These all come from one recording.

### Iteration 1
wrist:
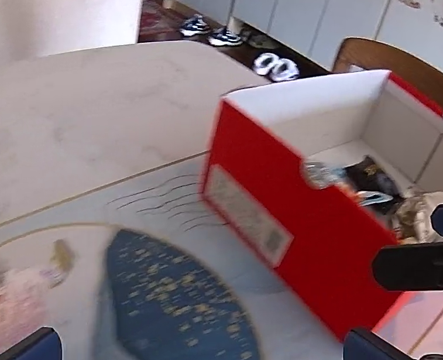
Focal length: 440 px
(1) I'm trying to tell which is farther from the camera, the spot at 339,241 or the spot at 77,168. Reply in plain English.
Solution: That's the spot at 77,168.
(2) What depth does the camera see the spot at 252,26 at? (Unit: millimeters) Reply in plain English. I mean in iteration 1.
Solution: Depth: 2721 mm.
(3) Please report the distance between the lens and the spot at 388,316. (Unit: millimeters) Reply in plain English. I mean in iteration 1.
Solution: Somewhere near 298 mm.

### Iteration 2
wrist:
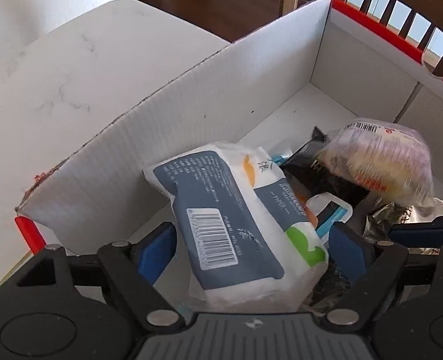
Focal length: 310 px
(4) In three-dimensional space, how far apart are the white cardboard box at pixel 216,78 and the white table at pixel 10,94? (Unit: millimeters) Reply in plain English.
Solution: approx 300 mm
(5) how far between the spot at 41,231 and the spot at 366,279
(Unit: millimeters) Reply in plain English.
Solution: Roughly 147 mm in a straight line.
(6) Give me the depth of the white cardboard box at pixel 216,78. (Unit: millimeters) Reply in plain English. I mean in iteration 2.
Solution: Looks like 190 mm.
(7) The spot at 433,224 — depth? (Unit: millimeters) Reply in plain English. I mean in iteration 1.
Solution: 235 mm, roughly.
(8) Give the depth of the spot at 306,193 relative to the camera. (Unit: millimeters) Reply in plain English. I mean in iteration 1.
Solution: About 316 mm.
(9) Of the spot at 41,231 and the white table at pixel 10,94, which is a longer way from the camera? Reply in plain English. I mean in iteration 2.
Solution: the white table at pixel 10,94
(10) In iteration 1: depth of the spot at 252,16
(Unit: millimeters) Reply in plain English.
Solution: About 2586 mm.
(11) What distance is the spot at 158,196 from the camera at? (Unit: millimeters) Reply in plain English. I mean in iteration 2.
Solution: 232 mm or so.
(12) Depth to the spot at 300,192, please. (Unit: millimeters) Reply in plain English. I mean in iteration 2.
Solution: It's 232 mm away.
